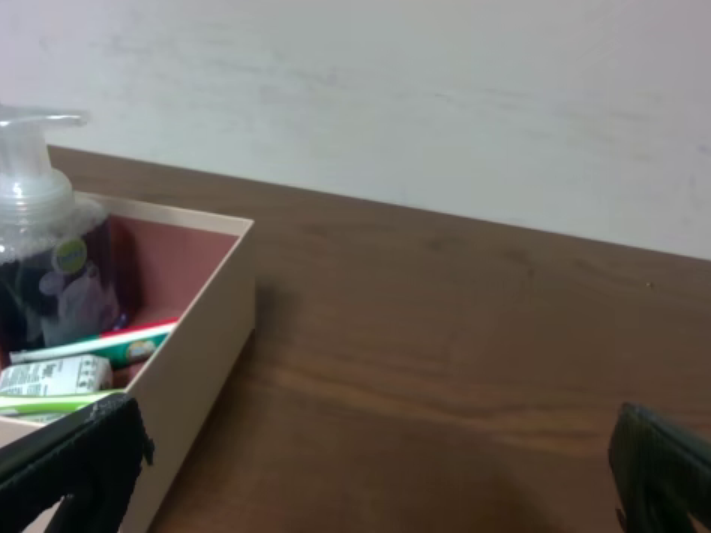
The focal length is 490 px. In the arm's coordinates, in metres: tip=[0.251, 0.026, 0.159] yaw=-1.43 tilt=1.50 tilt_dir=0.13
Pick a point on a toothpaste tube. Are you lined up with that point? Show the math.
Toothpaste tube: at (123, 346)
Going straight down, the gripper lands: below the picture
Error right in the picture ≈ -0.149 m
Error up in the picture ≈ 0.179 m
Picture right, in the arm's axes = (cos(yaw), sin(yaw)) = (cos(-1.43), sin(-1.43)) = (0.140, -0.990)
Picture up, in the arm's axes = (-sin(yaw), cos(yaw)) = (0.990, 0.140)
Move = error right × picture right + error up × picture up = -0.149 × (0.140, -0.990) + 0.179 × (0.990, 0.140) = (0.156, 0.173) m
Goal = tip + move = (0.251, 0.026) + (0.156, 0.173) = (0.407, 0.199) m
Length of the move = √(0.156² + 0.173²) = 0.233 m
Lined up (within 0.02 m)? 0.233 ≥ 0.02, so no
